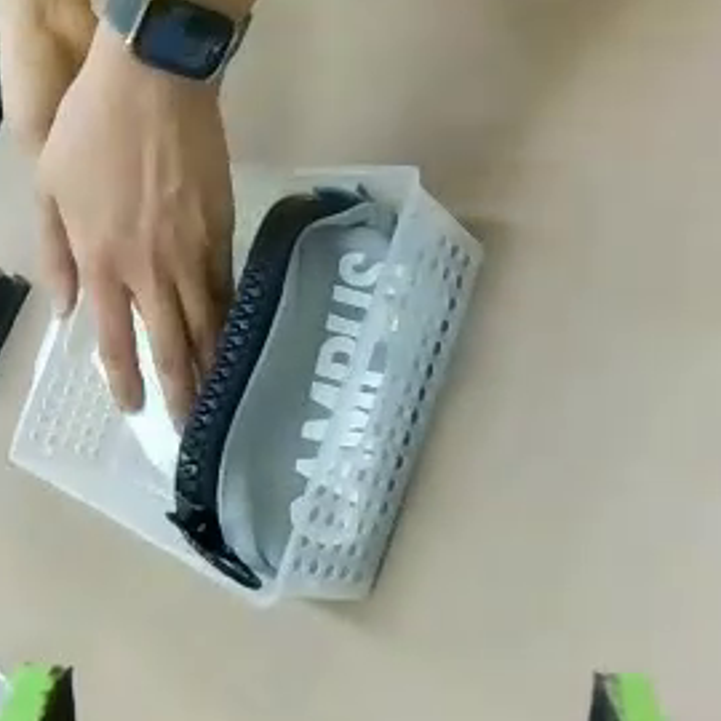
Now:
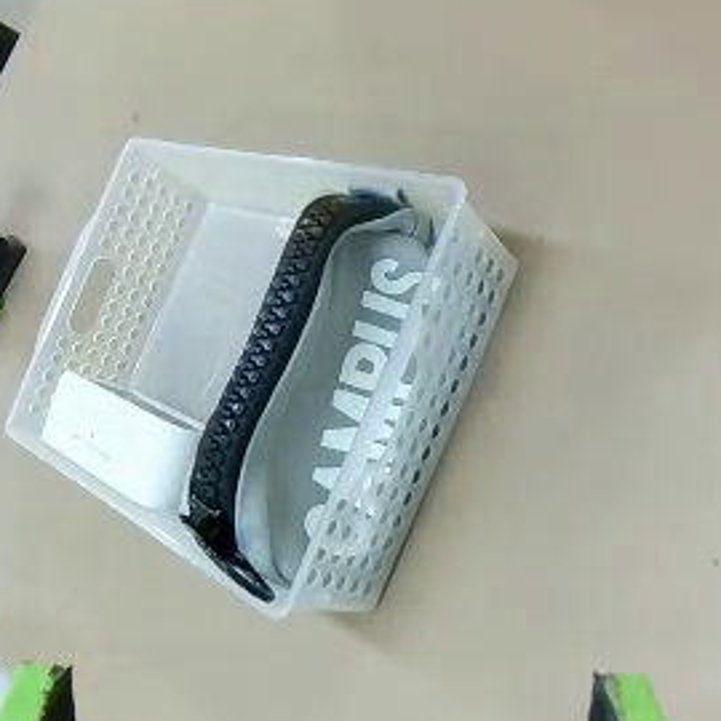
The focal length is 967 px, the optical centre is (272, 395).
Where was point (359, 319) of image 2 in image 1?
[331, 312]
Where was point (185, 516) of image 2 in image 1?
[172, 514]
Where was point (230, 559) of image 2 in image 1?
[218, 552]
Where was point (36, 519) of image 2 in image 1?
[46, 538]
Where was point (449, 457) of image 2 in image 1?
[431, 443]
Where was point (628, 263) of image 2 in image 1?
[595, 240]
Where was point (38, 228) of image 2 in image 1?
[41, 265]
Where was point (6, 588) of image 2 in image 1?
[21, 608]
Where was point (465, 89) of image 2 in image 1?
[434, 86]
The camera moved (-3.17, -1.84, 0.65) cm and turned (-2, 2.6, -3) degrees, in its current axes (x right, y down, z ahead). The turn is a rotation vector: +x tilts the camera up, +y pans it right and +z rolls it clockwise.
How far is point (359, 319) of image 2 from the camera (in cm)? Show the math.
In image 1: (331, 312)
Lens distortion: small
Without the rotation = (331, 312) rotated by (2, -2.6, 3) degrees = (292, 280)
Parallax in x = 292 - 359 = -67 px
Pixels from centre = 292 - 272 = 20 px
Depth = (focal length * move right - pixels from centre * move ahead) / parallax = (967 * (-3.17) - 20 * 0.65) / (-67) = (-3065.39 - 13) / (-67) = -3078.39 / (-67) = 45.9 cm
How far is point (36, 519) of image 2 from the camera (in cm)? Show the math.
In image 1: (46, 538)
Lens distortion: small
Without the rotation = (46, 538) rotated by (2, -2.6, 3) degrees = (-6, 492)
Parallax in x = -6 - 36 = -42 px
Pixels from centre = -6 - 272 = -278 px
Depth = (focal length * move right - pixels from centre * move ahead) / parallax = (967 * (-3.17) - (-278) * 0.65) / (-42) = (-3065.39 - (-180.7)) / (-42) = -2884.69 / (-42) = 68.7 cm
